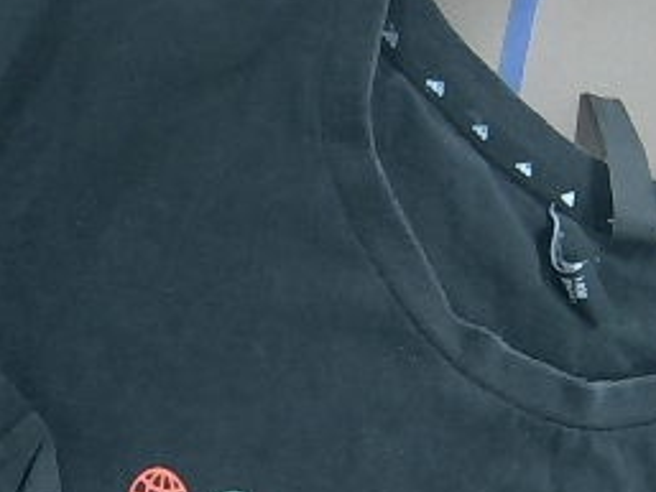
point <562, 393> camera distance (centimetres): 37.6
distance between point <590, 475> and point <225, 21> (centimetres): 18.0
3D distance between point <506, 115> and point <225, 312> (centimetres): 12.5
